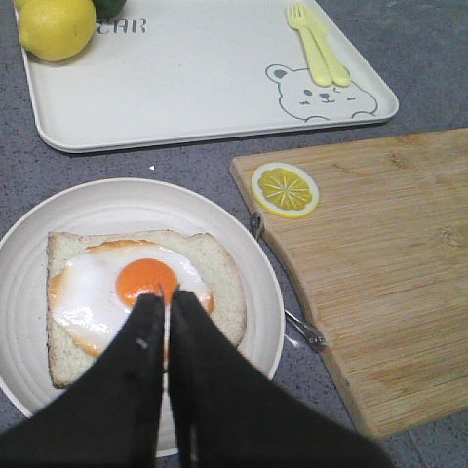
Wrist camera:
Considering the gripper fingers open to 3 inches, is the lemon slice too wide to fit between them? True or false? False
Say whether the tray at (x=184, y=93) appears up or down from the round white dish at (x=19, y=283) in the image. Up
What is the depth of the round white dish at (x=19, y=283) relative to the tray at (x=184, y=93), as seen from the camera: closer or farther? Closer
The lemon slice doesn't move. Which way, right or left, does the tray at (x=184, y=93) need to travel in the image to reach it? Right
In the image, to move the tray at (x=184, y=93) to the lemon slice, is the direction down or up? Down
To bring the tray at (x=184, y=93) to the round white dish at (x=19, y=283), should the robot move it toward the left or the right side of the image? Left
